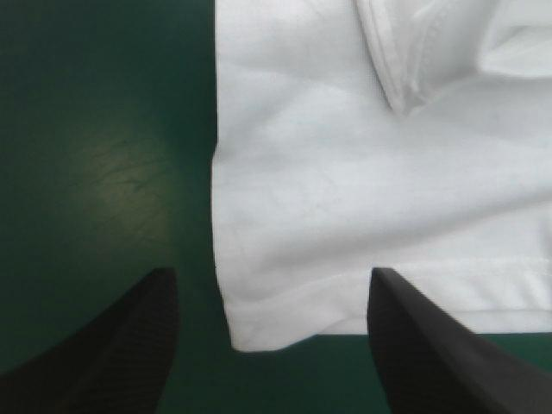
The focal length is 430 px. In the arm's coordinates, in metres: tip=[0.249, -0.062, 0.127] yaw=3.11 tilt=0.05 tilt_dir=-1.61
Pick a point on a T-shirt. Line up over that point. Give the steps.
T-shirt: pixel (345, 216)
Spot straight below the gripper: (275, 232)
Offset right in the picture ≈ 0.027 m
Offset up in the picture ≈ 0.006 m
Picture right, in the arm's axes = (cos(yaw), sin(yaw)) = (cos(3.11), sin(3.11)) = (-1.000, 0.032)
Picture up, in the arm's axes = (-sin(yaw), cos(yaw)) = (-0.032, -1.000)
Move = offset right × picture right + offset up × picture up = 0.027 × (-1.000, 0.032) + 0.006 × (-0.032, -1.000) = (-0.027, -0.005) m
Target = tip + move = (0.249, -0.062) + (-0.027, -0.005) = (0.222, -0.067) m
Distance to move = √((-0.027)² + (-0.005)²) = 0.027 m
Lined up already (within 0.02 m)? 0.027 ≥ 0.02, so no
